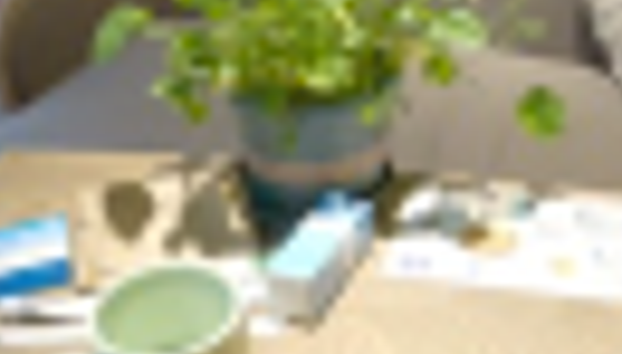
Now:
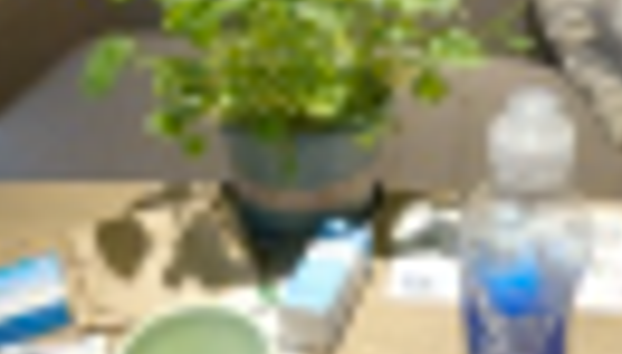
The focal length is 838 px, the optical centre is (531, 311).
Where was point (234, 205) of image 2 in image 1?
[242, 178]
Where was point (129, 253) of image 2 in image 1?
[134, 217]
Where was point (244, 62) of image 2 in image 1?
[249, 34]
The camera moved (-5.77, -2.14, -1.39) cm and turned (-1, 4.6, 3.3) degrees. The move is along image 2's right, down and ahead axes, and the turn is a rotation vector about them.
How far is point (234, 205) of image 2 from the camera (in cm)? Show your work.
In image 1: (242, 178)
Lens distortion: too large to triangulate
Depth ≈ 67.5 cm
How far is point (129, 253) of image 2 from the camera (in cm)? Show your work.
In image 1: (134, 217)
Lens distortion: too large to triangulate
Depth ≈ 61.5 cm
